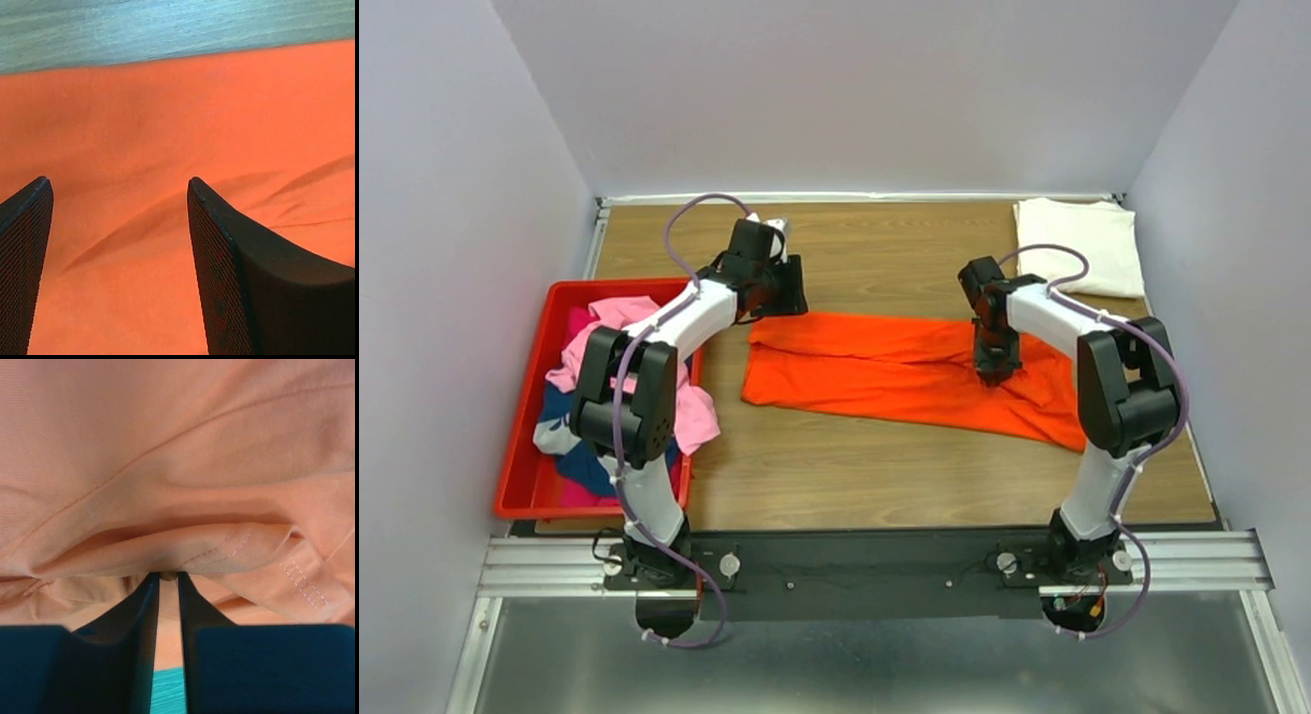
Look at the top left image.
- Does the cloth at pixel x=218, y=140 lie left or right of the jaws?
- Right.
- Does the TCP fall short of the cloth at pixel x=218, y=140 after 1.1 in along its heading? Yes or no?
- Yes.
